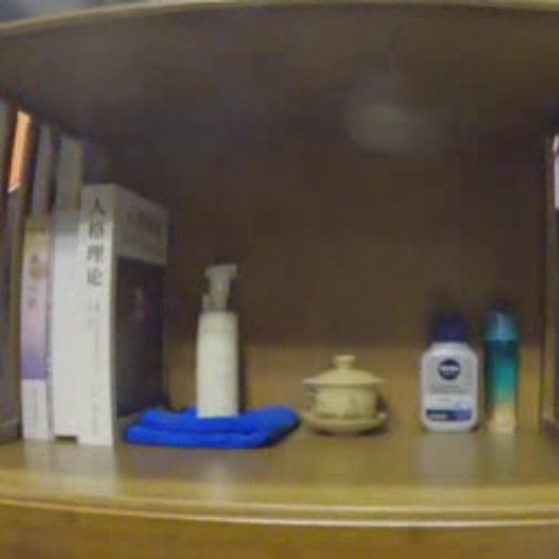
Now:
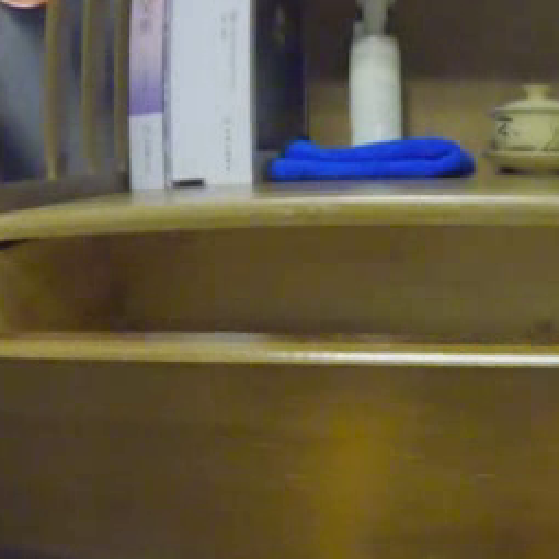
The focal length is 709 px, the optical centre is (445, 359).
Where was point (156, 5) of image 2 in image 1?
[40, 285]
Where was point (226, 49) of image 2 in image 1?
[92, 335]
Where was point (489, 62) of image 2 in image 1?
[316, 319]
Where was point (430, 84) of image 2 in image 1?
[264, 349]
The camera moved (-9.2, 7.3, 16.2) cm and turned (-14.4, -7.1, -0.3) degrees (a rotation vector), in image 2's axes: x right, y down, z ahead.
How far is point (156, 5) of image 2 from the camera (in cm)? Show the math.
In image 1: (40, 285)
Lens distortion: too large to triangulate
Estimated depth: about 42.7 cm
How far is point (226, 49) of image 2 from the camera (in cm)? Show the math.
In image 1: (92, 335)
Lens distortion: too large to triangulate
Estimated depth: about 43.6 cm
